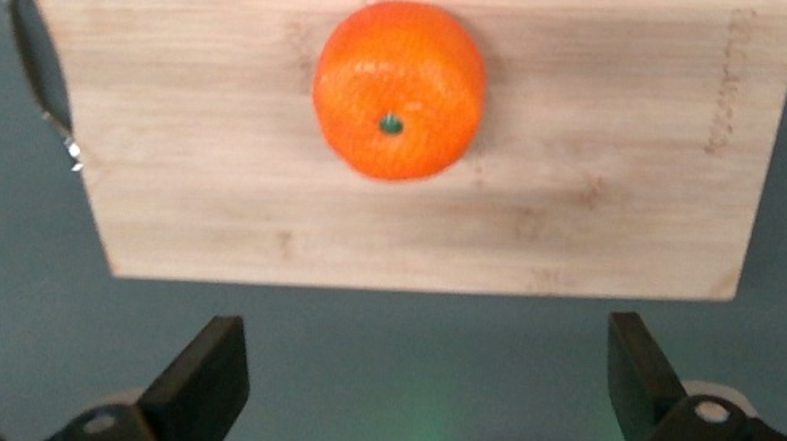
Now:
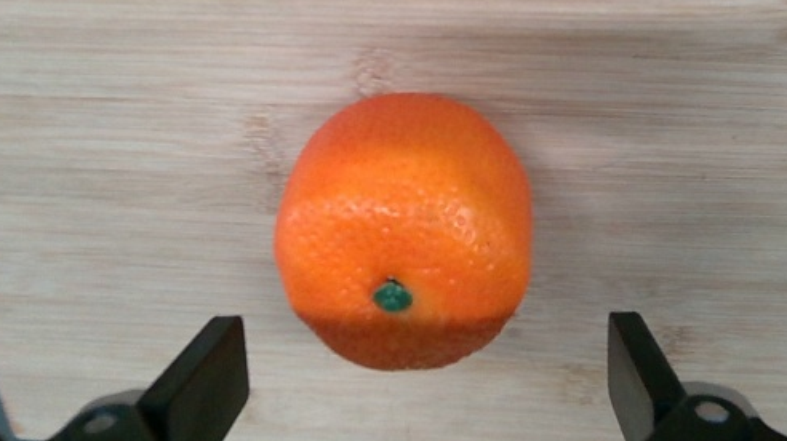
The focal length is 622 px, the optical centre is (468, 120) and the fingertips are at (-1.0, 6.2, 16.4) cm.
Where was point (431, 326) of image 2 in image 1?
[416, 143]
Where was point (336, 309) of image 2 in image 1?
[354, 133]
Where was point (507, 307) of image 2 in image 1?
[466, 134]
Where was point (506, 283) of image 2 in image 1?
[465, 114]
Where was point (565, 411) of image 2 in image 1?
[519, 246]
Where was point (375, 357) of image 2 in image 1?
[379, 166]
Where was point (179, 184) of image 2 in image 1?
[238, 73]
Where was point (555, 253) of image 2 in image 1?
[507, 120]
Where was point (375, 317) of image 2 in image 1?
[379, 137]
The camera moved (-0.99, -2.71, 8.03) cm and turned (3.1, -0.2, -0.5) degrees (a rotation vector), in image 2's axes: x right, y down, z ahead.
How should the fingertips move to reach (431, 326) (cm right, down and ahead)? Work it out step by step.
Match in image 1: (416, 143)
Lens distortion: small
Without the rotation = (416, 143) rotated by (-3.1, 0.2, 0.5) degrees = (418, 176)
Shift in y = 176 - 326 = -150 px
Pixels from centre = 176 - 120 = 56 px
Depth = (focal length × move down - pixels from centre × move ahead) / shift = (622 × (-2.71) - 56 × 8.03) / (-150) = (-1685.62 - 449.68) / (-150) = -2135.3 / (-150) = 14.2 cm
Right of the camera = (x - centre x) × depth / focal length = (431 - 468) × 14.2 / 622 = -0.8 cm
Down from the camera = (y - centre y) × depth / focal length = (326 - 120) × 14.2 / 622 = 4.7 cm
Offset = (right, down, depth) - fingertips = (-0.8, 4.7, 14.2) - (-1.0, 6.2, 16.4) = (0.2, -1.5, -2.2) cm
Between the fingers? maybe
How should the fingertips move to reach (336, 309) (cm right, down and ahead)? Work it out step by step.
Match in image 1: (354, 133)
Lens distortion: small
Without the rotation = (354, 133) rotated by (-3.1, 0.2, 0.5) degrees = (356, 166)
Shift in y = 166 - 309 = -143 px
Pixels from centre = 166 - 120 = 46 px
Depth = (focal length × move down - pixels from centre × move ahead) / shift = (622 × (-2.71) - 46 × 8.03) / (-143) = (-1685.62 - 369.38) / (-143) = -2055 / (-143) = 14.4 cm
Right of the camera = (x - centre x) × depth / focal length = (336 - 468) × 14.4 / 622 = -3.1 cm
Down from the camera = (y - centre y) × depth / focal length = (309 - 120) × 14.4 / 622 = 4.4 cm
Offset = (right, down, depth) - fingertips = (-3.1, 4.4, 14.4) - (-1.0, 6.2, 16.4) = (-2.1, -1.8, -2.0) cm
Between the fingers? no
